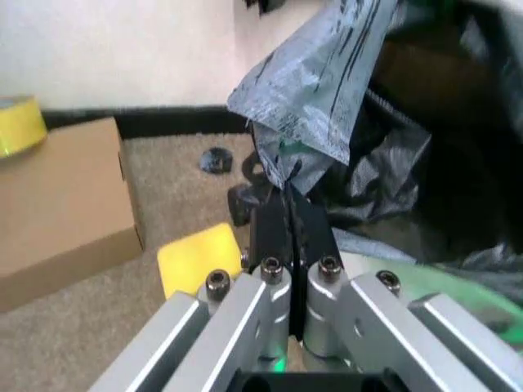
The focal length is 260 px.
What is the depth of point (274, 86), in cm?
12.3
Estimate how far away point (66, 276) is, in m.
0.343
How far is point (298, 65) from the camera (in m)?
0.120
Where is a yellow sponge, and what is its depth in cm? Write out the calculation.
Position in the image: (201, 258)
Edges: (160, 276), (238, 247)
Size in pixels = √((238 − 160)² + (276 − 247)²) = 83 px
Actual size ≈ 11.3 cm
Depth = focal length × actual size / size in pixels = 260 × 11.3 / 83 = 35.4 cm
